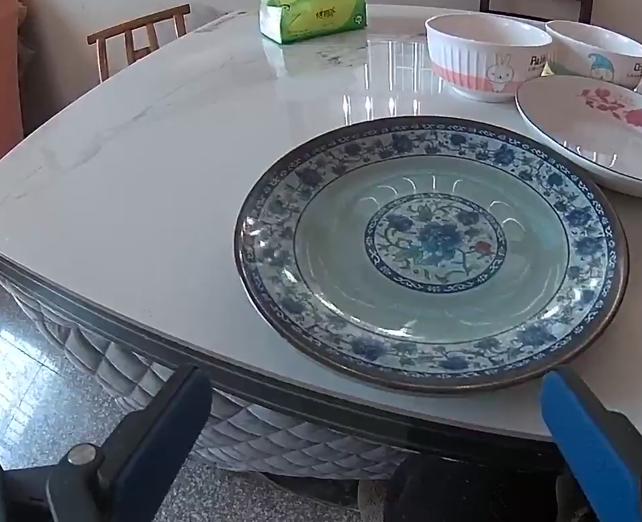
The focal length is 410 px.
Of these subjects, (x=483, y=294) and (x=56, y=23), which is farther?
(x=56, y=23)

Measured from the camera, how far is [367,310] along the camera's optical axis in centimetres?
18.8

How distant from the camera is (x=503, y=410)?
0.151m

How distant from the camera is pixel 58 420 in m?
0.946

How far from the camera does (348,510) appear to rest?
2.411 feet

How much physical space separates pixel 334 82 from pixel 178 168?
0.192m

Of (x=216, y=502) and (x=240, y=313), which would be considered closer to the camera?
(x=240, y=313)

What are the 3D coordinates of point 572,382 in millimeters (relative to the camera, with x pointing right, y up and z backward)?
(62, -32, -87)

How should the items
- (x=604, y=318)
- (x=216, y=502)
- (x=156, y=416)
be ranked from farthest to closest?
(x=216, y=502) > (x=604, y=318) > (x=156, y=416)

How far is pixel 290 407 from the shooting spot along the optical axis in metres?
0.176

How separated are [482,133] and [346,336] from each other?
174 millimetres

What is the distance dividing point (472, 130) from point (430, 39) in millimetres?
127

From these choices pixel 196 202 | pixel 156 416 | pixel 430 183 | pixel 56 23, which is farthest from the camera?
pixel 56 23

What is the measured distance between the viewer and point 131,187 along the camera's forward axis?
1.008ft

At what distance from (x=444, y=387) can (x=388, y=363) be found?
2.5 cm

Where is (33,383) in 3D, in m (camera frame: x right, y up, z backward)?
(-0.926, -0.388, -1.038)

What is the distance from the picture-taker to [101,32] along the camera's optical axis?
117.6cm

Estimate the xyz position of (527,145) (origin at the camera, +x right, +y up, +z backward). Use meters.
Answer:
(0.133, 0.076, -0.237)

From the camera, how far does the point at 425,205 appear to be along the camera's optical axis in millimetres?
236

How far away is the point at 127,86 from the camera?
0.505m

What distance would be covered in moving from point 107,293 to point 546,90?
0.373 meters

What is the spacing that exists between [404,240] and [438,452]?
0.113 meters

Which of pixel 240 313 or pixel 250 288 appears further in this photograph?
pixel 240 313
